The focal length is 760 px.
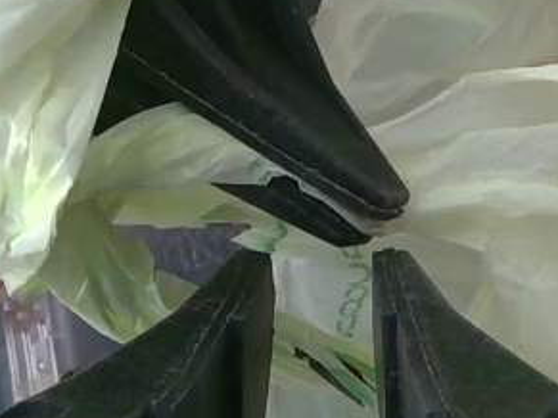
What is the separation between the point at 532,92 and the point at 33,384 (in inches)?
28.56

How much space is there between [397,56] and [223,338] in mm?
86

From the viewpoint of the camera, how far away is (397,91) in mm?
164

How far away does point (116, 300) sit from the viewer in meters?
0.132

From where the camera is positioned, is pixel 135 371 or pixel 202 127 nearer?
pixel 135 371

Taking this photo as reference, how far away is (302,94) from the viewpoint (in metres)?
0.135

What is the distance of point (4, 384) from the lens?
0.896 metres

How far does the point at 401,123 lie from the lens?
160 millimetres

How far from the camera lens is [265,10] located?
0.150 m

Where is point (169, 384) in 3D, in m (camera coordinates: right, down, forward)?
(-0.011, 0.019, 0.083)

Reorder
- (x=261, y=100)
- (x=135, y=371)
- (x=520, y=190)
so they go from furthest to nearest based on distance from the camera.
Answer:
1. (x=520, y=190)
2. (x=261, y=100)
3. (x=135, y=371)

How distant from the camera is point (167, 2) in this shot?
115 millimetres

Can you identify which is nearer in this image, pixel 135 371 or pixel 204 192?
pixel 135 371

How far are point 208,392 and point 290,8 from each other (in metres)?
0.089

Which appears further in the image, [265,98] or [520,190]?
[520,190]

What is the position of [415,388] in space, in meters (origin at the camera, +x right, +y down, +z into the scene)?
(0.015, 0.019, 0.082)

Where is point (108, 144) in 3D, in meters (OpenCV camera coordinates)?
(-0.026, -0.010, 0.119)

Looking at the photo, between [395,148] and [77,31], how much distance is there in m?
0.076

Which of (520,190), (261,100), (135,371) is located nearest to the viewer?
(135,371)

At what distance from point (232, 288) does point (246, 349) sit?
1.2 centimetres

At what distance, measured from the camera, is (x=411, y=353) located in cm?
9.1

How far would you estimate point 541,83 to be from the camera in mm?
155

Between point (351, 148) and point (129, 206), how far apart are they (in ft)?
0.128
